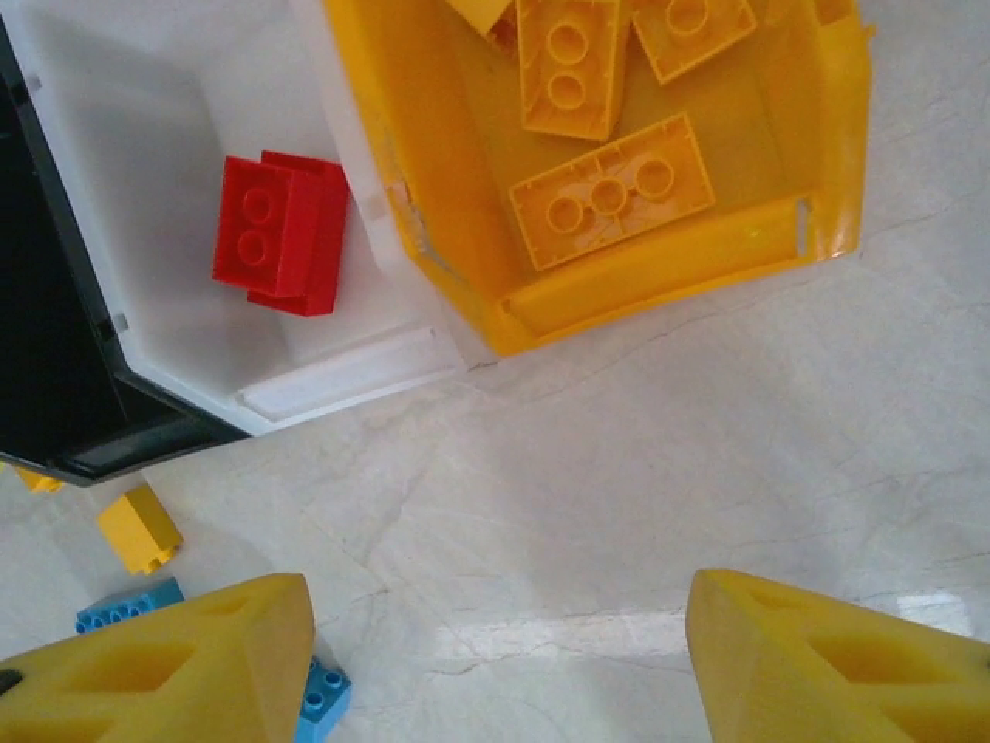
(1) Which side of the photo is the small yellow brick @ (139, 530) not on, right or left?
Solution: right
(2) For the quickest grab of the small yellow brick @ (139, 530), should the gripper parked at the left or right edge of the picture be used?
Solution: left
